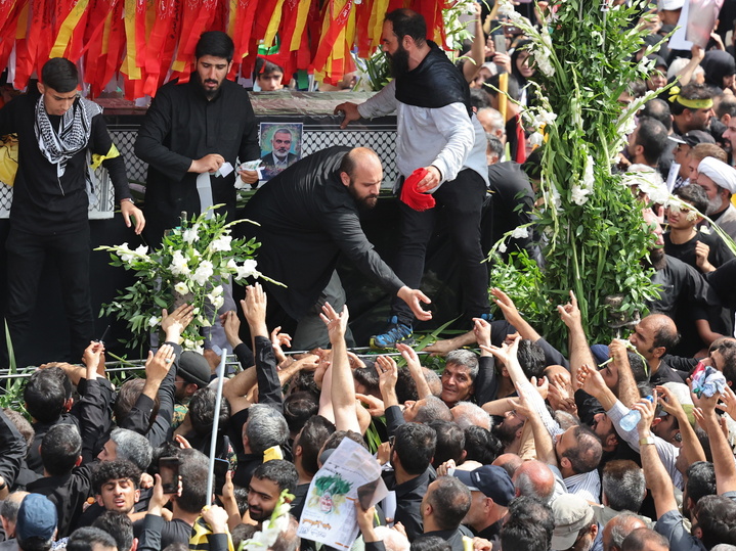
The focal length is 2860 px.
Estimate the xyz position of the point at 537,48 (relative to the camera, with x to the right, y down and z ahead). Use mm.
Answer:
(1037, -1386, 17449)

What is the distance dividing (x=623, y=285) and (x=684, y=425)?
3.71m

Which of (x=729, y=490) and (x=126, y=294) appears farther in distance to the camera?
(x=126, y=294)

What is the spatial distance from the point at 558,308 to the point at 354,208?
1.38 metres

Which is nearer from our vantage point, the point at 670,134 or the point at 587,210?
the point at 587,210

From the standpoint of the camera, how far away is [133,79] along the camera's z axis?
57.9ft

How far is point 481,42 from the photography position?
21.9 m

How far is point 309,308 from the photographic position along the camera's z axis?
58.3 feet

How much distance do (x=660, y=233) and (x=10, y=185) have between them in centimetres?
453

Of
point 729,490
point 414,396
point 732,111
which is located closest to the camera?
point 729,490

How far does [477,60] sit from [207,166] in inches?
211

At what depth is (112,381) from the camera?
54.8 ft

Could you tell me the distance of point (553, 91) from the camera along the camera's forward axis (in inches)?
700

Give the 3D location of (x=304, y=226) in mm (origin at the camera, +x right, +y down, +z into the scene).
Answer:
(-390, -302, 17564)

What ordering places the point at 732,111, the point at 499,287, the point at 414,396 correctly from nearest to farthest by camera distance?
1. the point at 414,396
2. the point at 499,287
3. the point at 732,111

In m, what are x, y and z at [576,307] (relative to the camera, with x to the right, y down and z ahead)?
(1.26, 0.19, 17.31)

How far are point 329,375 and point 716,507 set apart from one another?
3406mm

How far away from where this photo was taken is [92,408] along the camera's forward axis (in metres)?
14.6

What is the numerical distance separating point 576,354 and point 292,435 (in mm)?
2525

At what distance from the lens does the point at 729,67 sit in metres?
27.0

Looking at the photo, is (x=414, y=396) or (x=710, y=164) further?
(x=710, y=164)

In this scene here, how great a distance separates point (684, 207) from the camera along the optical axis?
18.5m

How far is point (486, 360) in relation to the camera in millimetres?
16481
